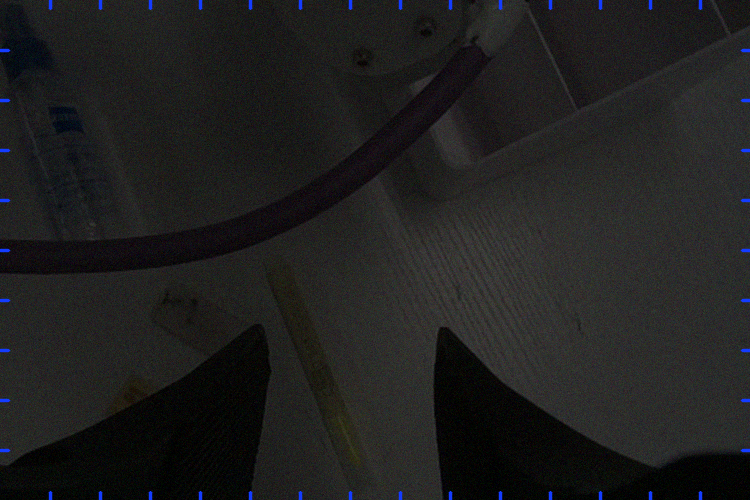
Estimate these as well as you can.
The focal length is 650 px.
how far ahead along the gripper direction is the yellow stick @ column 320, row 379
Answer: Around 2.8 in forward.
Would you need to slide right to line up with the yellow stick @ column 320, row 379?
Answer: no
